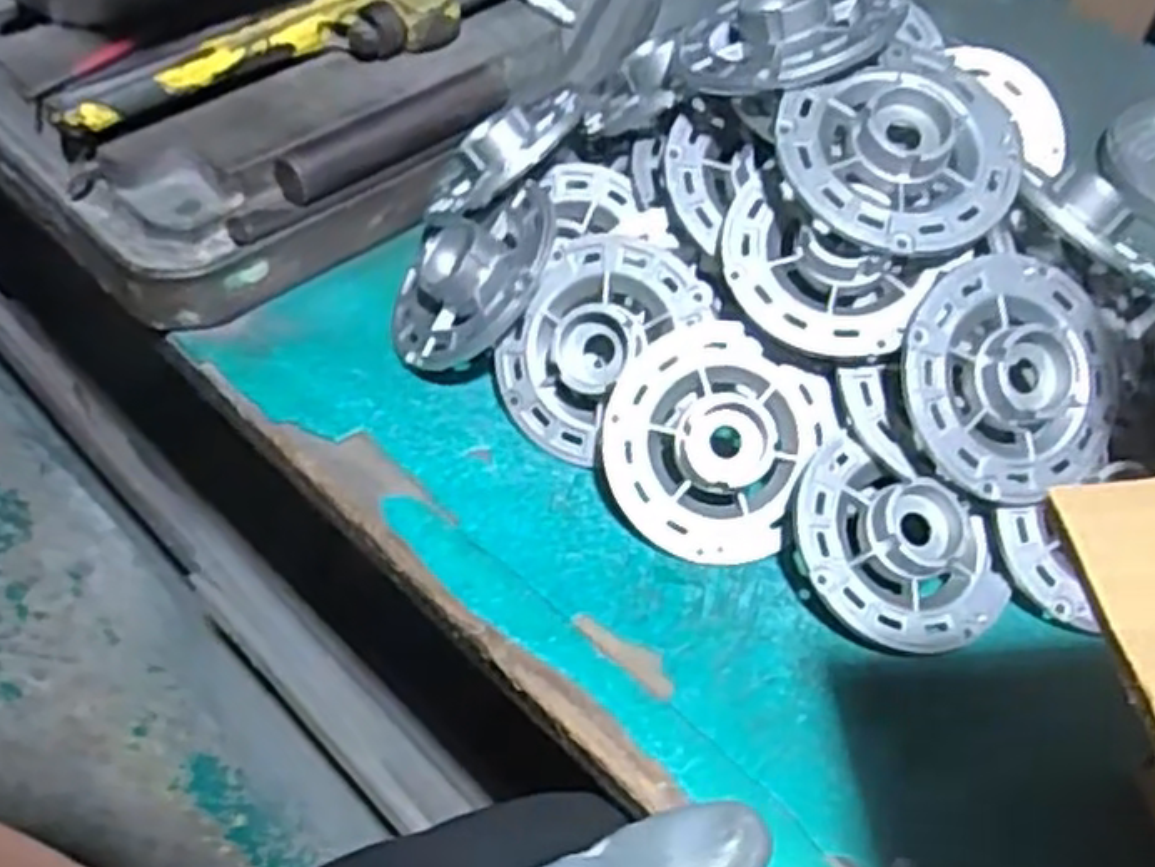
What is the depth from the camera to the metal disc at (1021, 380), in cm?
49.7
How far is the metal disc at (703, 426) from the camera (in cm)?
50.9
